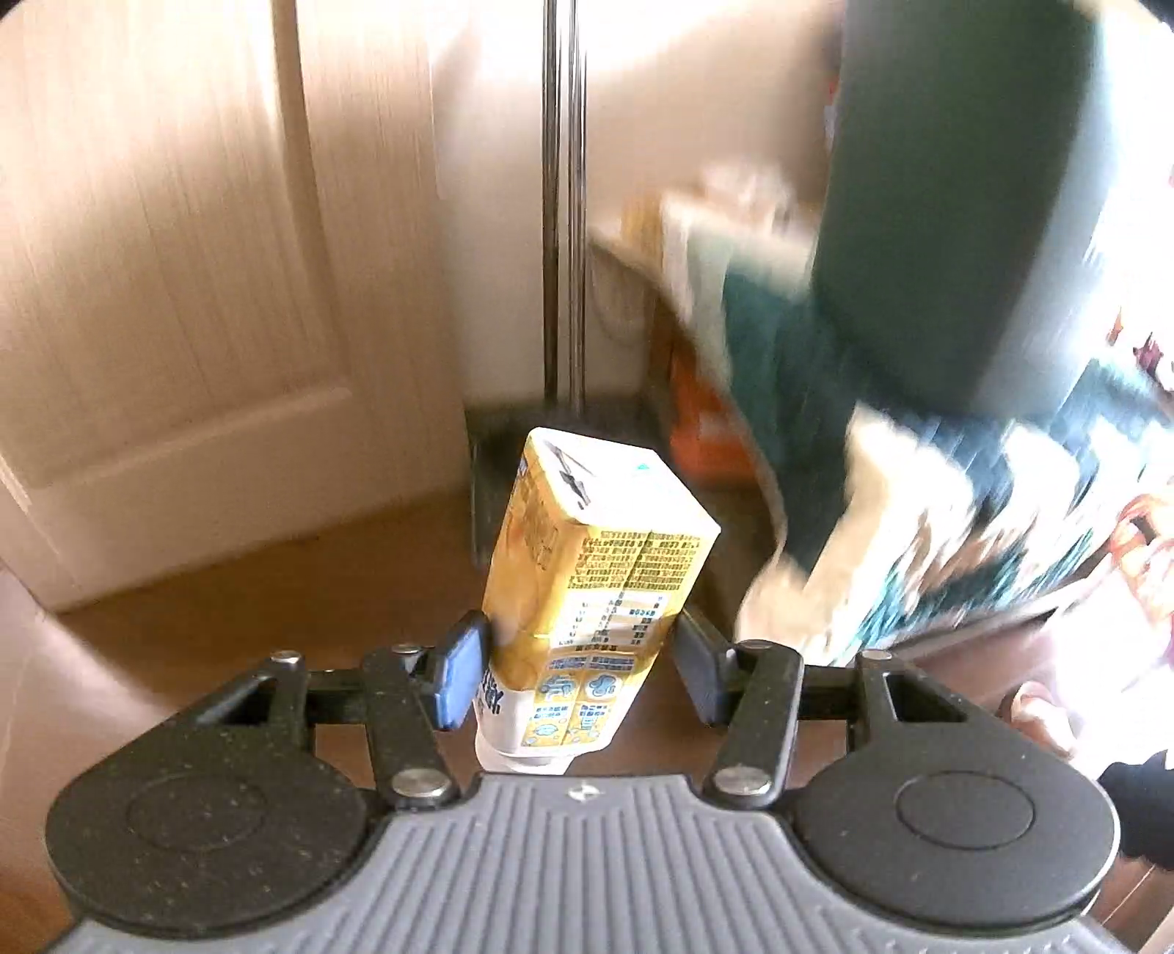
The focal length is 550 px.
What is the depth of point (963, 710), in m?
0.067
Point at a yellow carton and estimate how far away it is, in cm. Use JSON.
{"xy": [605, 541], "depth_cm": 11.0}
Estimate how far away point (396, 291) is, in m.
0.525
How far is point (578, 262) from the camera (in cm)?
57.0
